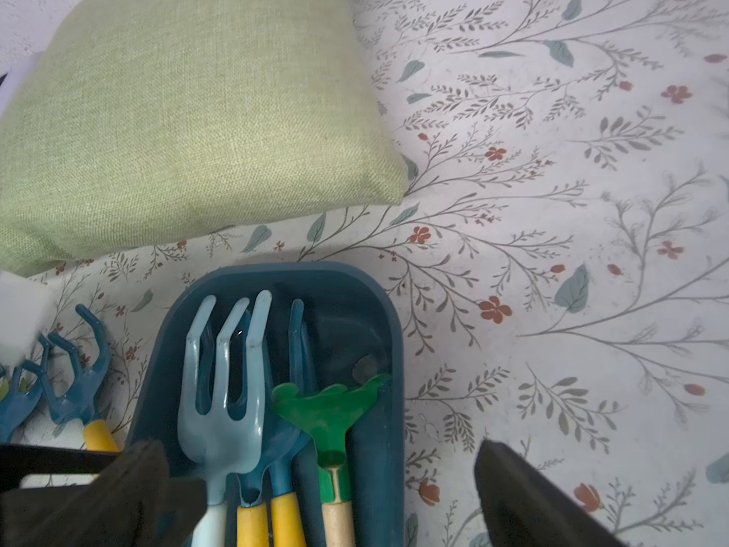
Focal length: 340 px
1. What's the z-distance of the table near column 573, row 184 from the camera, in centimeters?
27.3 centimeters
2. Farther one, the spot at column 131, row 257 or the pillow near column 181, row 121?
the spot at column 131, row 257
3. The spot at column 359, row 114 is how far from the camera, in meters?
0.231 meters
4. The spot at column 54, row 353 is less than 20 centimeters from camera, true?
no
